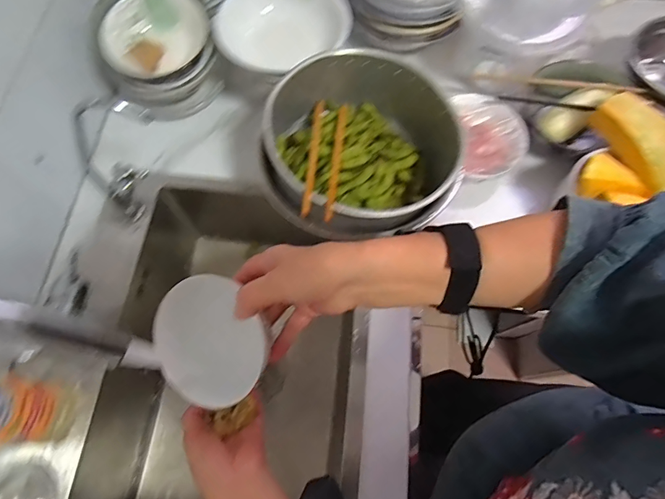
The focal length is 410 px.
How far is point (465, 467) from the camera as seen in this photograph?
43.6cm

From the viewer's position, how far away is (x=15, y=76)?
47.6 centimetres

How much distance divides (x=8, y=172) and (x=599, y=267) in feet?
2.015

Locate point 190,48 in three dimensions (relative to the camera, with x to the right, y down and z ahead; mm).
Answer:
(-200, -280, 556)

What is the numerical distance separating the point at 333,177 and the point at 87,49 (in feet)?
1.396

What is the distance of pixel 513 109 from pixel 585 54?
0.266 m

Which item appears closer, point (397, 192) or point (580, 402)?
point (580, 402)

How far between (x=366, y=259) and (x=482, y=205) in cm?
38.4

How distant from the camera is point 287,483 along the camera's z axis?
1.845 feet

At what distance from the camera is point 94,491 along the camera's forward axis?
574 millimetres

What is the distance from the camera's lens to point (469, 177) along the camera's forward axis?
23.04 inches

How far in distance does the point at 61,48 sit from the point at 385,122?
0.460 metres

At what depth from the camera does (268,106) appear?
1.531 feet

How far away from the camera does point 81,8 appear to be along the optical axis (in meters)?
0.563

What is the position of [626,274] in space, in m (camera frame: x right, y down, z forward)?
(0.197, 0.016, 0.296)

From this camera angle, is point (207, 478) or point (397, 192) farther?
point (397, 192)

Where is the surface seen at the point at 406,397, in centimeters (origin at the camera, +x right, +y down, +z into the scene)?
(8.6, 17.8, 51.1)

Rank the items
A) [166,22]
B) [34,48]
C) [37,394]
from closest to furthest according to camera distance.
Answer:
1. [37,394]
2. [34,48]
3. [166,22]

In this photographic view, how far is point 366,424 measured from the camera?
1.620 feet

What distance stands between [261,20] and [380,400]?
52.4 cm

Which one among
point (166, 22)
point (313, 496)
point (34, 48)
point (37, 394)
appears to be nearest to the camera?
point (313, 496)

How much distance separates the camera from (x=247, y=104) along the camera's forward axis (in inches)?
25.15

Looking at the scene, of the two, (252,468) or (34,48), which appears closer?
(252,468)
